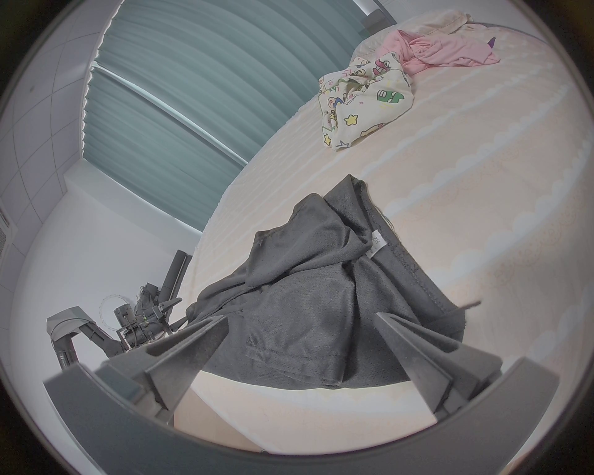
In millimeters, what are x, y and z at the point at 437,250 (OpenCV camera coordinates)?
(107, 10, 98)

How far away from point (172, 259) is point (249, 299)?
100.37 inches

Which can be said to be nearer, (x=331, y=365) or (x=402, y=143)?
(x=331, y=365)

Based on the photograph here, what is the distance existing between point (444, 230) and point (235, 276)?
1.004 ft

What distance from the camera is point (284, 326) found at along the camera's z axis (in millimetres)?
153

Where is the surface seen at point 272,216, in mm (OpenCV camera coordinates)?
(-50, -44, 332)

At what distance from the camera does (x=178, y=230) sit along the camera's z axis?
2181mm

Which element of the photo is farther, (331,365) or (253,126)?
(253,126)

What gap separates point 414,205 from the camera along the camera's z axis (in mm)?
126

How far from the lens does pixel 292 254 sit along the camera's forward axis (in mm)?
181

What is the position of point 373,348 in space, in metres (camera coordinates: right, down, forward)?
(0.054, 0.078, 0.092)

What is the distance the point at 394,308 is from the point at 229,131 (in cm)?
182.0

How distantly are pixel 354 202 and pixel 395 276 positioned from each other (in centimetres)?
9.0

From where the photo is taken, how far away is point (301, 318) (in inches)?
5.68

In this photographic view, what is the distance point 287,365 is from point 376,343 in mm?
82

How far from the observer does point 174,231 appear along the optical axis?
6.994ft

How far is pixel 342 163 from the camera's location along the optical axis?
239 millimetres

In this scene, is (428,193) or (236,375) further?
(236,375)

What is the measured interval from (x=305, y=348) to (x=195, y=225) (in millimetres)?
2843

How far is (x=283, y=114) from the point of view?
1.241 metres

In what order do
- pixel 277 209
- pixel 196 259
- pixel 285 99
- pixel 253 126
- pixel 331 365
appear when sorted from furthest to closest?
1. pixel 253 126
2. pixel 285 99
3. pixel 196 259
4. pixel 277 209
5. pixel 331 365

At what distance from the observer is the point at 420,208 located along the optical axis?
0.396 feet

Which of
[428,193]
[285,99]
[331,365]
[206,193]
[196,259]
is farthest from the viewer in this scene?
[206,193]
